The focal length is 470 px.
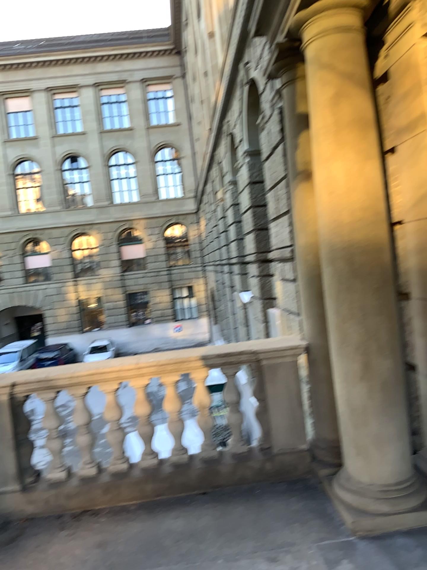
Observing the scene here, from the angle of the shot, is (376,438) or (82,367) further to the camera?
(82,367)

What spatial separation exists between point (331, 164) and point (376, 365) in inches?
47.7

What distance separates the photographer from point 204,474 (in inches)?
137

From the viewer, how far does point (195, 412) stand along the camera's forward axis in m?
3.52

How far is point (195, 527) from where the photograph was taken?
2980mm

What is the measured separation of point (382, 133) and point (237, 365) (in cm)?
193

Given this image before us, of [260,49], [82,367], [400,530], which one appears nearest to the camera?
[400,530]

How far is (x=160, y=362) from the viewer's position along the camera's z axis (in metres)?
3.44

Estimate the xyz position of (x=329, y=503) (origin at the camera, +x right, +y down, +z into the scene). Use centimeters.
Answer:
(75, 144, 303)

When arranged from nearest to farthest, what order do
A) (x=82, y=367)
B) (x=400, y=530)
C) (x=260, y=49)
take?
(x=400, y=530), (x=82, y=367), (x=260, y=49)

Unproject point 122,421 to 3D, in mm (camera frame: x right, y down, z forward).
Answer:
(-671, 1055, 3508)

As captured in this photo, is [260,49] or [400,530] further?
[260,49]

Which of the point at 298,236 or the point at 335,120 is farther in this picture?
the point at 298,236

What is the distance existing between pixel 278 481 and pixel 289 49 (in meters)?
3.14

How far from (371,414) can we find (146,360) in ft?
5.24

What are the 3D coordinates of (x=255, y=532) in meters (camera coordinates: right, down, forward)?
(0.26, 1.53, 2.86)

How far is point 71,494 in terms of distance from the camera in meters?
3.42

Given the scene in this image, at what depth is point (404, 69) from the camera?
2865mm

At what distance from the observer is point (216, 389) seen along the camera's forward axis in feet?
11.6

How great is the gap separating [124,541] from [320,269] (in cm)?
211

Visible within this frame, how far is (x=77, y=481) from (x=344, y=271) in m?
2.43

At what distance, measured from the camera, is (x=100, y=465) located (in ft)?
11.5

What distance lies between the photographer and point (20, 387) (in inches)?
132
